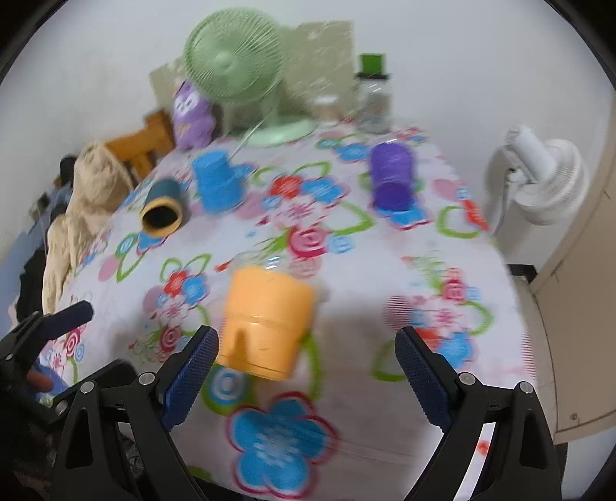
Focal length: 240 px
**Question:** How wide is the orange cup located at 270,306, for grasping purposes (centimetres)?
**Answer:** about 6.2 centimetres

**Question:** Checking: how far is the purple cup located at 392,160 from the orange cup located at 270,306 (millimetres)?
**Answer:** about 221 millimetres

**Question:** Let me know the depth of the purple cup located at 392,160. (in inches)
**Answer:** about 10.0 inches

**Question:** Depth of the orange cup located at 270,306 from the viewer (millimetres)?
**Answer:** about 162 millimetres

